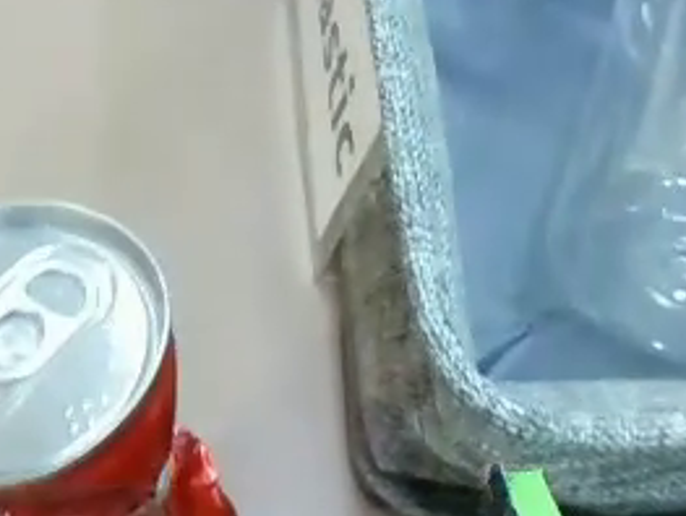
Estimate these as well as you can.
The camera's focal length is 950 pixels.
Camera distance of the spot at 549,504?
13.3 cm.

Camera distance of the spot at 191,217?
29.8 cm.

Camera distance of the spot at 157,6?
34.4 cm.

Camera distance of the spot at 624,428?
17.5 cm.

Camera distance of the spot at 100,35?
33.4 cm.

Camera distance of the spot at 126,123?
31.4 cm.

